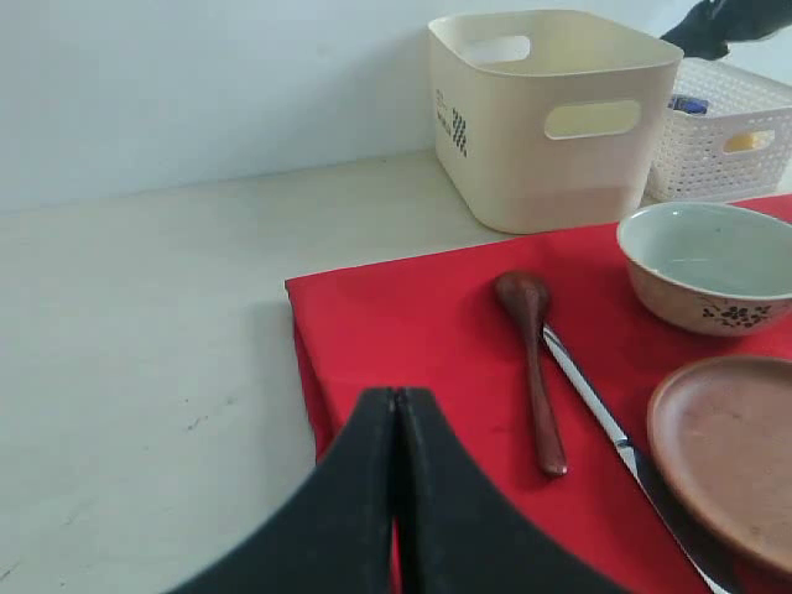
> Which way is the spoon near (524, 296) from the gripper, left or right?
right
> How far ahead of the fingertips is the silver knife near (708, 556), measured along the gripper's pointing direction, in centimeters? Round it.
11
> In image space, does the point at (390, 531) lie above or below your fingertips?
Below.
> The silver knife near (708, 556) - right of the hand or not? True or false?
True.
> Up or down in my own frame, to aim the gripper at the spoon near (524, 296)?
down
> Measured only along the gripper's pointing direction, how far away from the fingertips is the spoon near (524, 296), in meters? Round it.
0.29
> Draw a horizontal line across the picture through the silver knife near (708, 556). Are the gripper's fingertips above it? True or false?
True.
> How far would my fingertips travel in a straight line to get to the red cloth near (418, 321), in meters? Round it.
0.30
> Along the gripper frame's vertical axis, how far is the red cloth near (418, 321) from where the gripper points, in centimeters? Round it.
down by 11
